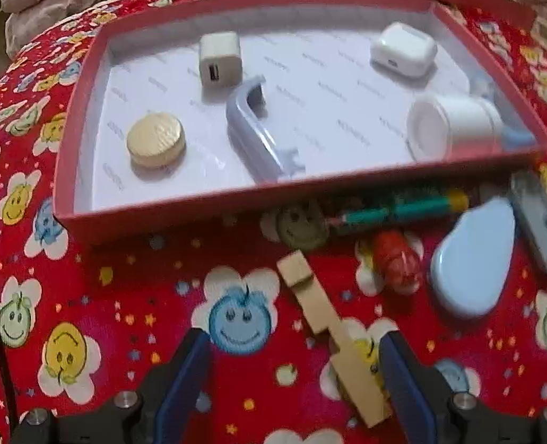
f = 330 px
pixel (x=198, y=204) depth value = 124 mm.
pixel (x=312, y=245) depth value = 143 mm.
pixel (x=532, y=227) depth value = 144 mm.
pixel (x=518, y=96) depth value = 167 mm.
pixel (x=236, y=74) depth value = 180 mm.
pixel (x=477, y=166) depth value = 145 mm.
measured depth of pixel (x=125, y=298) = 133 mm.
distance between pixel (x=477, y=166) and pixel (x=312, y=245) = 98 mm.
